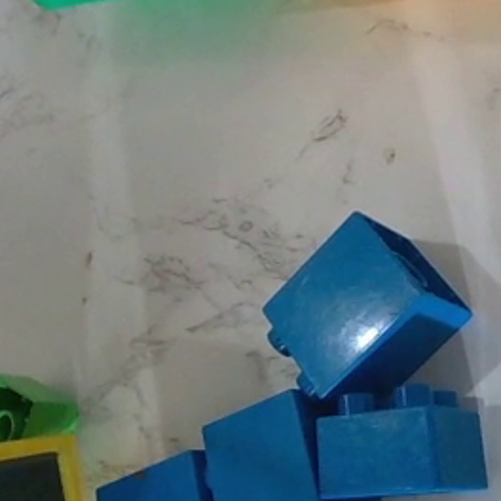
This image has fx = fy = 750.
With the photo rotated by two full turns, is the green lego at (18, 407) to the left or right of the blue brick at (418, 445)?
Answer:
left
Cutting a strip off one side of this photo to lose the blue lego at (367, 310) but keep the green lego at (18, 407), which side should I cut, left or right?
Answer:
right
